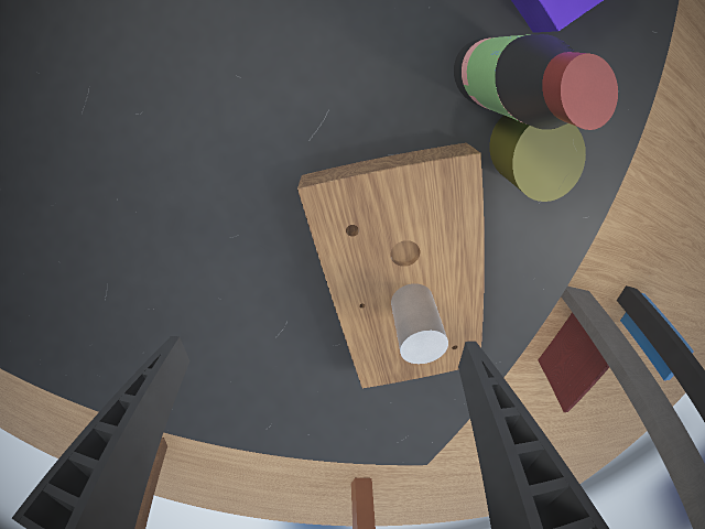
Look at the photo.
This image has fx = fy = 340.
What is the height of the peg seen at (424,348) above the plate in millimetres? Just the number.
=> 47
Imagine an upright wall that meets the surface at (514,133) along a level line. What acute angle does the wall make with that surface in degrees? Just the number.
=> 1
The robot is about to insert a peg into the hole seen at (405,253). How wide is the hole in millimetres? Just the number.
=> 20
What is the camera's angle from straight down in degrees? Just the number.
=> 33
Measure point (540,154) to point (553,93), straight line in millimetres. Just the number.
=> 86
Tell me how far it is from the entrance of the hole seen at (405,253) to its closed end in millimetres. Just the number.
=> 5
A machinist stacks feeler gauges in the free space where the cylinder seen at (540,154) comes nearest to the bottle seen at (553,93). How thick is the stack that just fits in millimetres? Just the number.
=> 8
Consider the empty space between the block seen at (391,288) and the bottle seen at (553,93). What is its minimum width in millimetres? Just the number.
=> 27
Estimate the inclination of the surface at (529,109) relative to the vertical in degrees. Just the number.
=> 25
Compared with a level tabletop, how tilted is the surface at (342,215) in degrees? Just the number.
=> 0
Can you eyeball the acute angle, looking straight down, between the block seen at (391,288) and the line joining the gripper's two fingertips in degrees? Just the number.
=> 78
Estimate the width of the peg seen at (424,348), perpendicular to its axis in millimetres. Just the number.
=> 31
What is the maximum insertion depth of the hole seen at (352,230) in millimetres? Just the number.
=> 6
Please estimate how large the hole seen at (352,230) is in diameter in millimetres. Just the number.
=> 8
